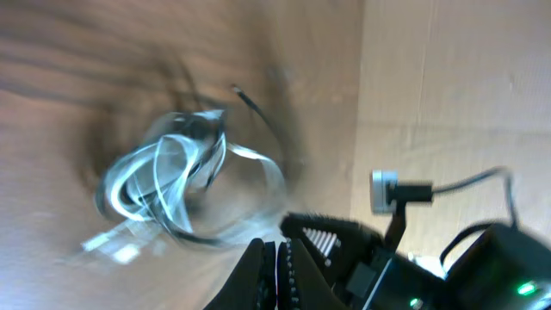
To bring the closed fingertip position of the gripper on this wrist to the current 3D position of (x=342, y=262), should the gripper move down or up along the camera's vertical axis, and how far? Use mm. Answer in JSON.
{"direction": "down", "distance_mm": 61}

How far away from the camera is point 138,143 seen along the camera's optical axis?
0.212 meters

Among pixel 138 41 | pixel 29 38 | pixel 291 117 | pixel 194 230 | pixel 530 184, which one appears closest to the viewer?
pixel 29 38

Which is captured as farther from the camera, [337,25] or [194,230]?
[337,25]

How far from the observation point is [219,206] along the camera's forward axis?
0.311 m

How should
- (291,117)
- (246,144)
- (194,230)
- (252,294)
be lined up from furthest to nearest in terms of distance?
(291,117)
(246,144)
(194,230)
(252,294)

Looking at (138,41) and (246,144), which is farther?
(246,144)

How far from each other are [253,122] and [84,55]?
7.97 inches

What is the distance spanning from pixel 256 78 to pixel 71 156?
0.222 metres

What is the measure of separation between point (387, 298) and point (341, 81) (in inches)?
21.03

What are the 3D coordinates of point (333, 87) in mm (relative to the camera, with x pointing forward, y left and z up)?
(625, -125, 152)

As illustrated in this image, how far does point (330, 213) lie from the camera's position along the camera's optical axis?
71.3cm

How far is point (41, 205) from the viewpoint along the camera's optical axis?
162mm

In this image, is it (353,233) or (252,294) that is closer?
(252,294)

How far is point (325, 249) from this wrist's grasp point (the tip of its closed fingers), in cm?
17.7

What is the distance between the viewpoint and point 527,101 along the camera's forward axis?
68.5 centimetres

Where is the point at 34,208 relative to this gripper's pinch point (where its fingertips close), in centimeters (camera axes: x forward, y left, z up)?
(6.3, 13.9, 0.3)

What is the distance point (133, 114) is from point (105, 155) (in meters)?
0.035

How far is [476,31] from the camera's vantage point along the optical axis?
702 millimetres

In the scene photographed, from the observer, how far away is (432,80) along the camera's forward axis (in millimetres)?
763

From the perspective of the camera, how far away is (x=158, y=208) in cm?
23.3

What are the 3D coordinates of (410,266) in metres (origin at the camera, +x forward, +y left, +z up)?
(0.245, -0.117, -0.098)

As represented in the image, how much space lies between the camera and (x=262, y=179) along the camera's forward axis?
0.387 metres

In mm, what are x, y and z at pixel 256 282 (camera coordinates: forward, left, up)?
(66, 5, -30)

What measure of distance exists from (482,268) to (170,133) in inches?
10.45

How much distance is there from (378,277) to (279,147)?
9.22 inches

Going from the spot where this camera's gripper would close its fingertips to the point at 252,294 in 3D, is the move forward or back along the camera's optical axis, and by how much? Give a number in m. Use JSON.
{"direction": "back", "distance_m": 0.034}
